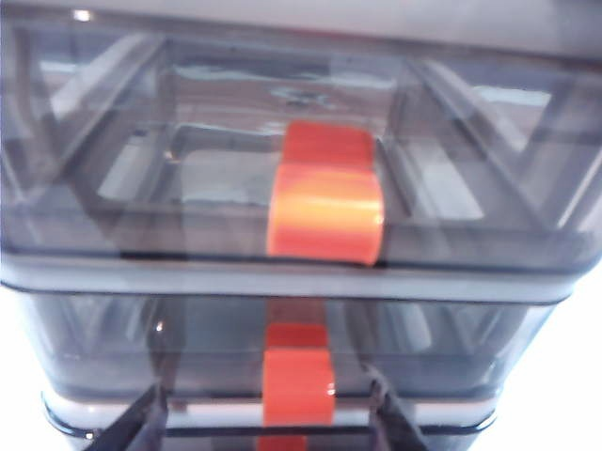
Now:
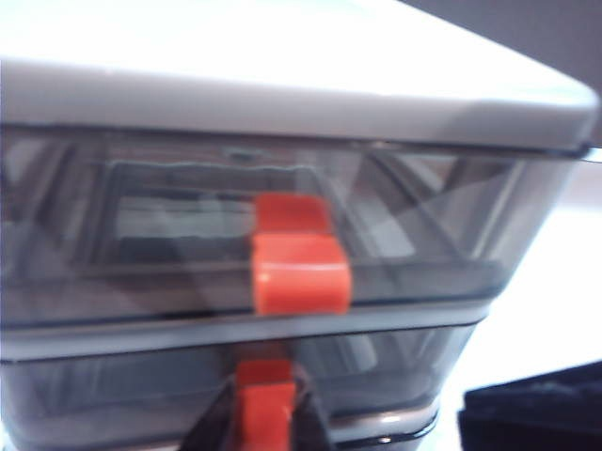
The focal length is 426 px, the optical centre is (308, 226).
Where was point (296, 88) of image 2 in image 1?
out of view
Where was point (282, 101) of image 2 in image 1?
out of view
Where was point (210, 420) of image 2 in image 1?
on the gripper
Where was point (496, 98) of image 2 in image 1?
out of view
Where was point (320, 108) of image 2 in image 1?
out of view
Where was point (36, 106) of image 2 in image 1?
out of view
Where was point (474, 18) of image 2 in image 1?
out of view
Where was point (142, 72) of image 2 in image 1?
out of view
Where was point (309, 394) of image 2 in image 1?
on the gripper
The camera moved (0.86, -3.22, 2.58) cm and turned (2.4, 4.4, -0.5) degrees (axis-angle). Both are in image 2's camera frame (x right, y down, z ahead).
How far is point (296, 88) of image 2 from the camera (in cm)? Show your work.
Same point in image 1: out of view, so can't triangulate
Depth ≈ 7.5 cm
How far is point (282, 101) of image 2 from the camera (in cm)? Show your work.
Same point in image 1: out of view, so can't triangulate
Depth ≈ 7.4 cm
